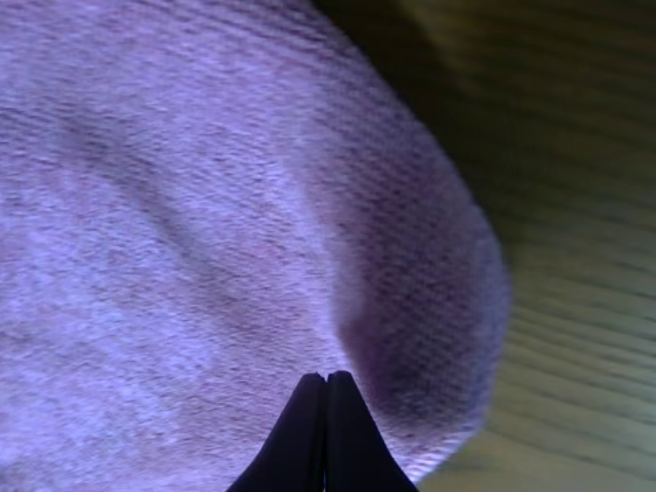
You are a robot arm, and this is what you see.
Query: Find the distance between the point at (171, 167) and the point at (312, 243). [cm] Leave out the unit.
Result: 3.7
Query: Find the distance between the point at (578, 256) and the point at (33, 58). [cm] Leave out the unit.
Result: 13.0
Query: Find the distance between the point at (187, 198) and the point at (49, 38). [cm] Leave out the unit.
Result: 4.3
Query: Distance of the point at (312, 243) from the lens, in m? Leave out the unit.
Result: 0.106
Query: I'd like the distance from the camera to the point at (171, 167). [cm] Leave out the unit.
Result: 10.3
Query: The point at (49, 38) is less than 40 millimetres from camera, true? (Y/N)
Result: N
